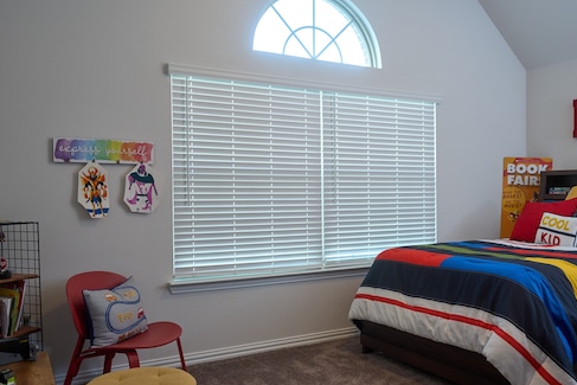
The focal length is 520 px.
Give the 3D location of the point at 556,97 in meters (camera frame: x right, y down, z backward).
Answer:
(2.49, -0.88, -4.79)

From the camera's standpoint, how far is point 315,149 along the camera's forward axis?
3.95m

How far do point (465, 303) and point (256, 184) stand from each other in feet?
5.43

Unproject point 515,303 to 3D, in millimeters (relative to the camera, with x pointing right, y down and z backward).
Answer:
(1100, 539, -2468)

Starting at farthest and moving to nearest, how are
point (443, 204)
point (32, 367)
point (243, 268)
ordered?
point (443, 204)
point (243, 268)
point (32, 367)

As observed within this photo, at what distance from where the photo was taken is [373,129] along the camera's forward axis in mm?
4205

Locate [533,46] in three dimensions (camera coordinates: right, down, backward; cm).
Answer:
(227, -135, -479)

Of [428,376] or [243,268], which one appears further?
[243,268]

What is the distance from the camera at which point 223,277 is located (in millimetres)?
3547

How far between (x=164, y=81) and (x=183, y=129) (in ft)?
1.07

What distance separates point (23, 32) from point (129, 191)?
1062 millimetres

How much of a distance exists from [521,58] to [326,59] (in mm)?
2156

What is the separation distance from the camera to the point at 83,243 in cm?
319

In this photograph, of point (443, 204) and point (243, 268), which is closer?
point (243, 268)

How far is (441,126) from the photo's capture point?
4.53m

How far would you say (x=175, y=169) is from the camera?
3.45m

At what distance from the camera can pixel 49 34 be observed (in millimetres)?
3142

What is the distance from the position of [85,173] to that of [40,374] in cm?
129

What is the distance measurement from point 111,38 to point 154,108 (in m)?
0.48

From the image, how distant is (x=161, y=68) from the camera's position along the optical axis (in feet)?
11.2

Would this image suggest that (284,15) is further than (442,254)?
Yes

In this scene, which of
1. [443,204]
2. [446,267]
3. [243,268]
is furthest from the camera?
[443,204]

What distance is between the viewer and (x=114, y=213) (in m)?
3.27
